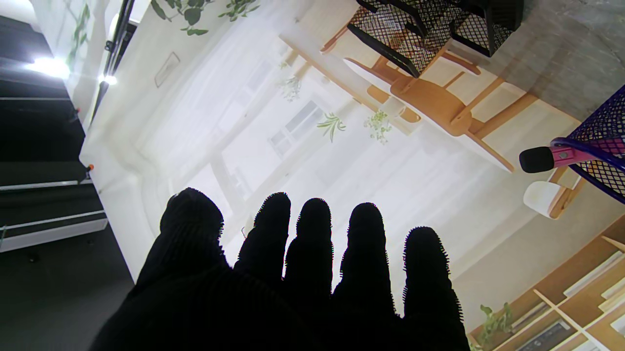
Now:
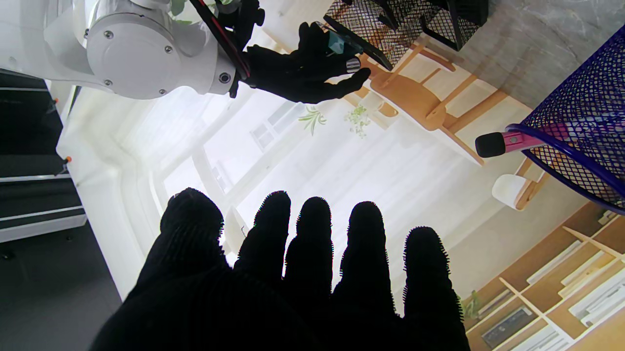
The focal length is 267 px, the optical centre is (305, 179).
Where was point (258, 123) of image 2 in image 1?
[276, 129]
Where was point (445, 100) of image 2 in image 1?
[470, 104]
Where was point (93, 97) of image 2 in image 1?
[114, 105]
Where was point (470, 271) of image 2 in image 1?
[501, 282]
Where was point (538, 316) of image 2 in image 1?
[577, 330]
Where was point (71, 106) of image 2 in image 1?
[93, 114]
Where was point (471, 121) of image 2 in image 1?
[499, 125]
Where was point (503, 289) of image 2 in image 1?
[538, 302]
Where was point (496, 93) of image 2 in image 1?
[525, 97]
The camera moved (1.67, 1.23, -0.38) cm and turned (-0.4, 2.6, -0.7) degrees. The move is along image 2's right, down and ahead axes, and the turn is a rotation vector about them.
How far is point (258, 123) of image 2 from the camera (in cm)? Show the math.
Match in image 1: (276, 129)
Lens distortion: small
Without the rotation = (276, 129) rotated by (0.4, -2.6, 0.7) degrees = (264, 126)
Disparity in x = 264 − 258 = 6 px, too small to triangulate
Depth by eye ≈ 69.5 cm
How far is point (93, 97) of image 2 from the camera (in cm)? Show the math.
Match in image 1: (114, 105)
Lens distortion: small
Without the rotation = (114, 105) rotated by (0.4, -2.6, 0.7) degrees = (96, 98)
Disparity in x = 96 − 93 = 3 px, too small to triangulate
Depth by eye ≈ 104.0 cm
